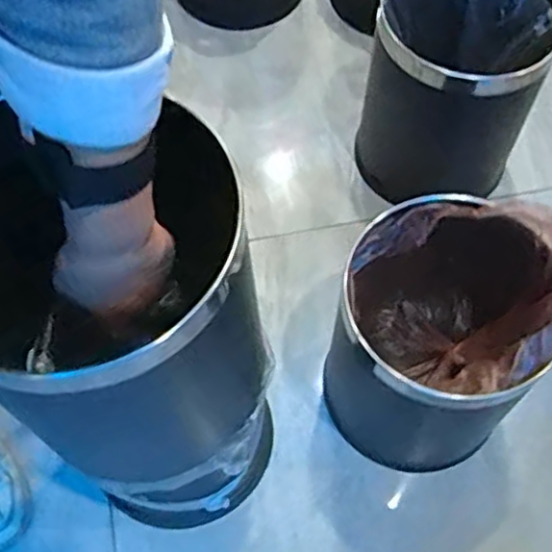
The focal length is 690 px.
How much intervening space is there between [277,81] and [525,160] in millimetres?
419

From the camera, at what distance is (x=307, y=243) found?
98.8 centimetres

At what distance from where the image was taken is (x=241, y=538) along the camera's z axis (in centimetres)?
80.2

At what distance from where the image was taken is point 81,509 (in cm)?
82.8

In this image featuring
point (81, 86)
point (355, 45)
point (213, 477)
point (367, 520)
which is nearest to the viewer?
point (81, 86)

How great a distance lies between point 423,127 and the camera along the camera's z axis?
3.062 ft

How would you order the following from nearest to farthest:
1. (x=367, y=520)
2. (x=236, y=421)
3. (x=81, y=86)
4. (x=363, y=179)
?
(x=81, y=86)
(x=236, y=421)
(x=367, y=520)
(x=363, y=179)

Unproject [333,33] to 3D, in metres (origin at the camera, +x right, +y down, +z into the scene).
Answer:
(0.097, -0.407, 1.188)

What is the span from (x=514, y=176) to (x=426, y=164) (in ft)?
0.689

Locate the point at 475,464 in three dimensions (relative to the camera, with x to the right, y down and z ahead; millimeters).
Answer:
(248, 234, 841)

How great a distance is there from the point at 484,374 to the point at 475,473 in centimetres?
24.8

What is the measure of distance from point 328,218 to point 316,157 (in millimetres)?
118

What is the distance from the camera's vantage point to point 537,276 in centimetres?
78.1

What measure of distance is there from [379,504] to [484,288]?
0.288 metres

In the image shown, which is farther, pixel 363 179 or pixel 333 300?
pixel 363 179

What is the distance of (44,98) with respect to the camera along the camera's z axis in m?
0.326

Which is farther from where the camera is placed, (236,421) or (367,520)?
(367,520)

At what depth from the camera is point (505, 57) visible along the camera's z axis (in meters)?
0.926

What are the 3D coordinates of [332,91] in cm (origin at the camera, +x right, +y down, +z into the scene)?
(9.1, -29.5, 113.1)

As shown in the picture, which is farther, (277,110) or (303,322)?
(277,110)

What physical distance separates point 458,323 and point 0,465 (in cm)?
57.3

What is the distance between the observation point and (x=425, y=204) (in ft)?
2.361

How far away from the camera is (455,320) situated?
83.9 cm
